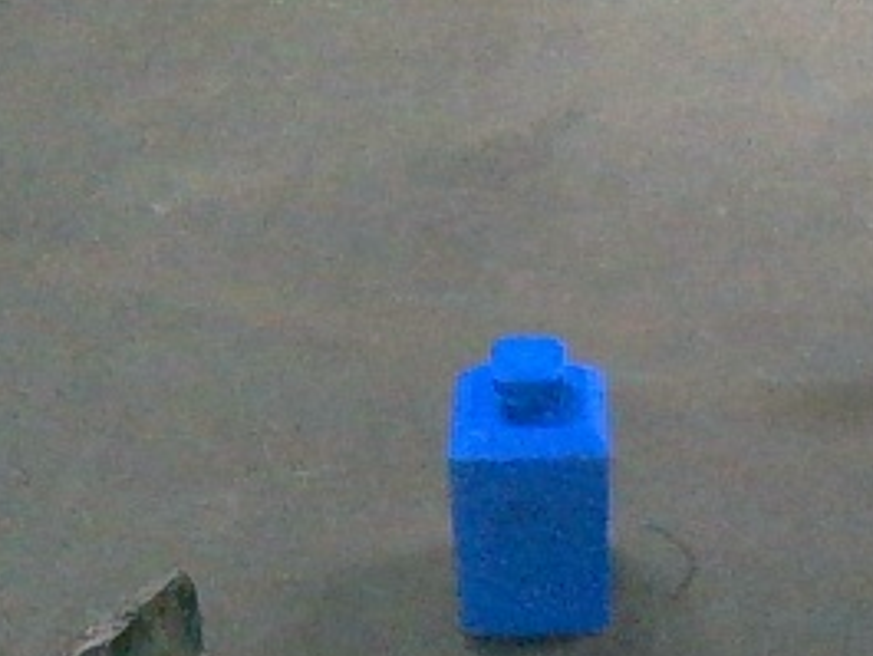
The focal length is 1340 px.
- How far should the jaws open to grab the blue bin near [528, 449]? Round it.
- The width of the blue bin near [528, 449] is 0.05 metres.
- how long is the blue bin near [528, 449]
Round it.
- Lengthwise, the blue bin near [528, 449] comes in at around 0.10 metres.
